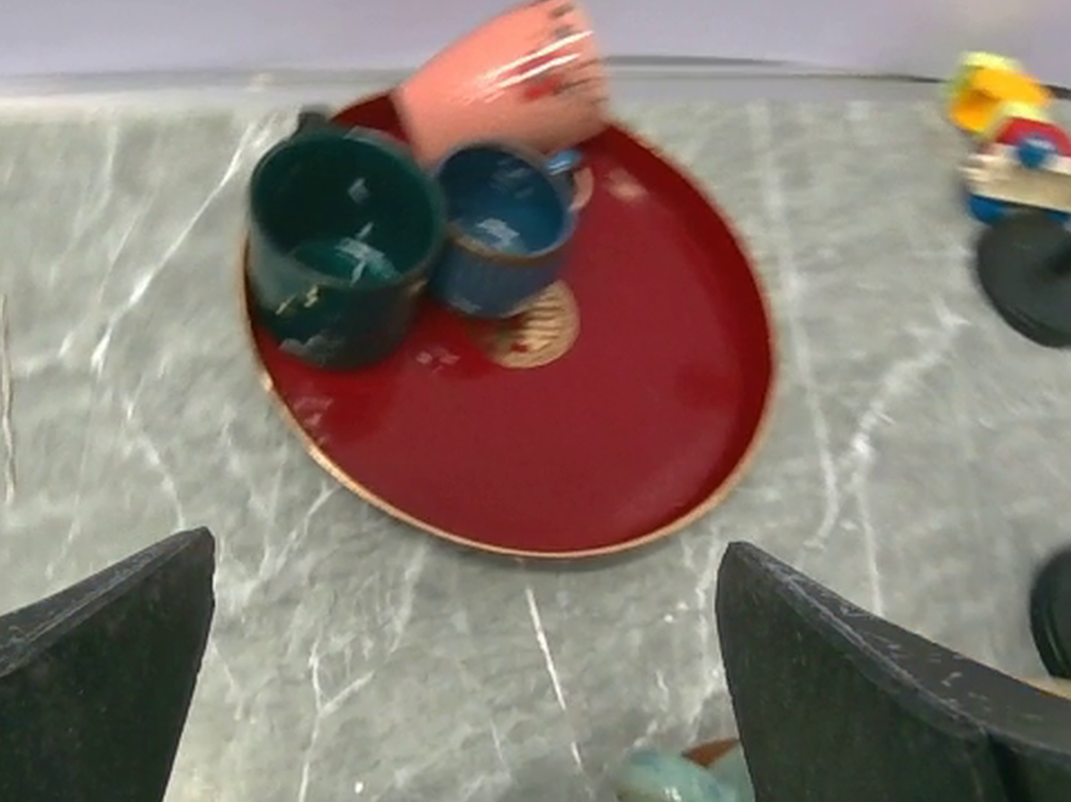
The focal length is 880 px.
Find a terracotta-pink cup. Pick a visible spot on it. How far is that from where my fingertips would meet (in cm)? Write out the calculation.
Where the fingertips would meet: at (464, 555), depth ≈ 14.9 cm
Terracotta-pink cup: at (525, 81), depth ≈ 46.1 cm
Ahead = object depth − fingertip depth = 46.1 − 14.9 = 31.2 cm
Right of the fingertips ≈ 2.0 cm
Down from the fingertips ≈ -21.3 cm
Straight-line distance = √(ahead² + right² + down²) = √(31.2² + 2.0² + (-21.3)²) = 37.8 cm
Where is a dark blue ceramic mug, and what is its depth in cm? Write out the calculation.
Location: (509, 193)
Opposite edges: (497, 316), (508, 144)
Apparent span = √((508 − 497)² + (316 − 144)²) = 172 px
Physical span ≈ 9.1 cm
Distance = focal length × physical span / apparent span = 880 × 9.1 / 172 = 46.6 cm
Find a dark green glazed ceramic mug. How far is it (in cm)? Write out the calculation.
Location: (346, 211)
Opposite edges: (297, 356), (372, 133)
Apparent span = √((372 − 297)² + (356 − 133)²) = 235 px
Physical span ≈ 11.3 cm
Distance = focal length × physical span / apparent span = 880 × 11.3 / 235 = 42.3 cm
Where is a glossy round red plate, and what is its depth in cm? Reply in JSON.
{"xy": [574, 429], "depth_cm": 47.5}
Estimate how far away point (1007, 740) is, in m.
0.065
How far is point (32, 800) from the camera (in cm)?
9.2
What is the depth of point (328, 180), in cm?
42.6
